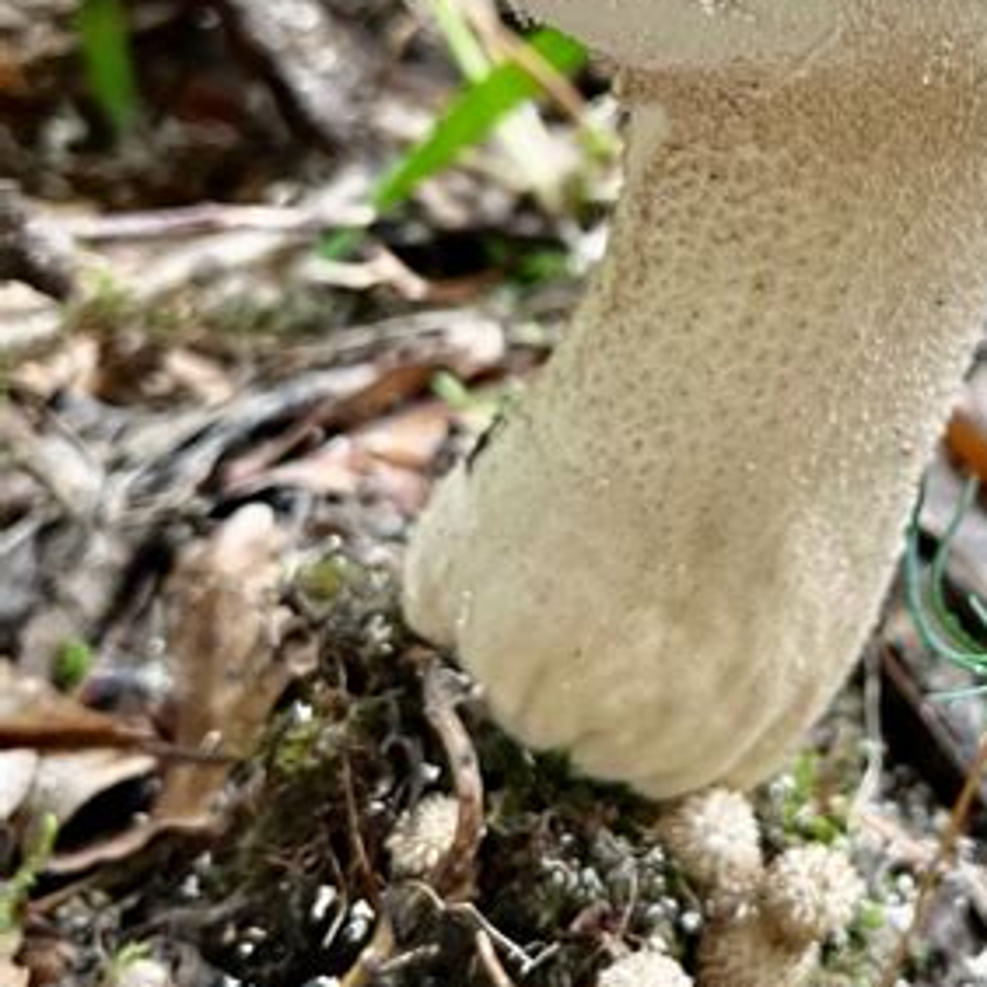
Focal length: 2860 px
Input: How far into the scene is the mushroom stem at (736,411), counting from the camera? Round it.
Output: Roughly 18 centimeters from the viewpoint.
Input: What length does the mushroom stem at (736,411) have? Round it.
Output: It measures roughly 5 centimeters.
